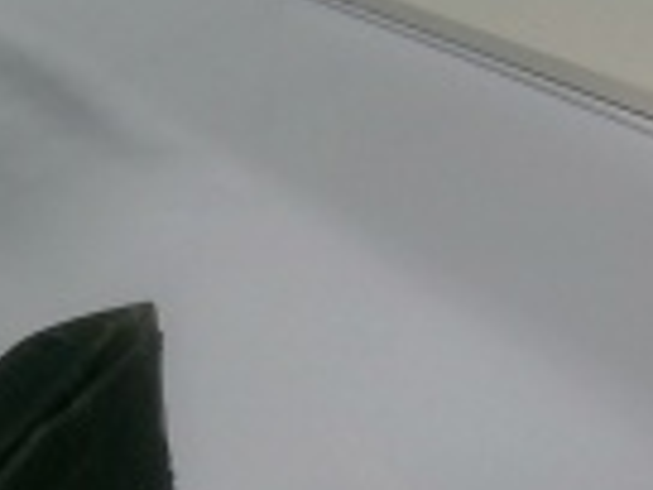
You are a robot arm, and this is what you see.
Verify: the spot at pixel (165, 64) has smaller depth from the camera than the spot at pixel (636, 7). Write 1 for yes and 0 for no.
0
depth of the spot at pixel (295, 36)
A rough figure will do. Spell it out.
Sixteen inches
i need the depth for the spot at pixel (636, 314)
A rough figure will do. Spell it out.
Ten inches
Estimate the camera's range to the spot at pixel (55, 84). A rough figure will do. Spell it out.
Seventeen inches
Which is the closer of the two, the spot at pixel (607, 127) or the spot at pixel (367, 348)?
The spot at pixel (367, 348)
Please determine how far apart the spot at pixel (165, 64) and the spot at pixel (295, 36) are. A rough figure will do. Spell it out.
Two inches
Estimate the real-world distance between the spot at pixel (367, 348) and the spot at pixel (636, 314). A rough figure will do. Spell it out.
Three inches
